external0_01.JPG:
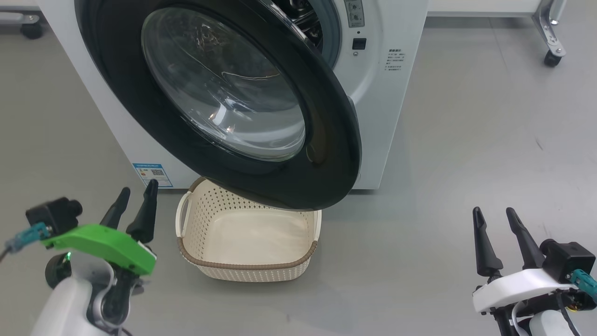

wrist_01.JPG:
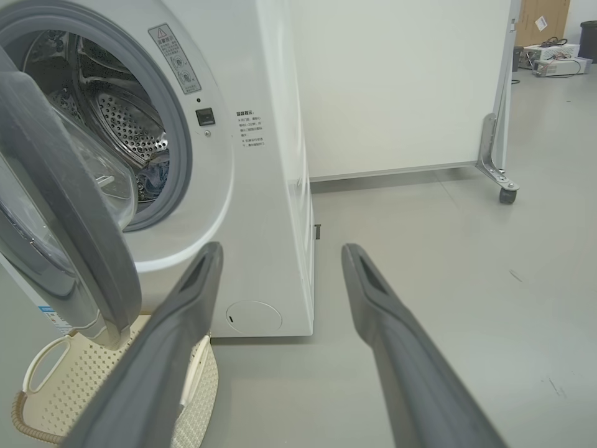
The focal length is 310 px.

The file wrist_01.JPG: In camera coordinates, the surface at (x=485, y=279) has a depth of 0.761 m.
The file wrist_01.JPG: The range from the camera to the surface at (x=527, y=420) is 0.499 m.
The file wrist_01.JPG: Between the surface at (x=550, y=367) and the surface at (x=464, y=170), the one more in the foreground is the surface at (x=550, y=367).
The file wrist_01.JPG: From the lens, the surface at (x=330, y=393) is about 0.567 m away.
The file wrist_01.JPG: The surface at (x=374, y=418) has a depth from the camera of 0.522 m.
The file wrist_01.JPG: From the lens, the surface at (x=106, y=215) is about 0.226 m away.
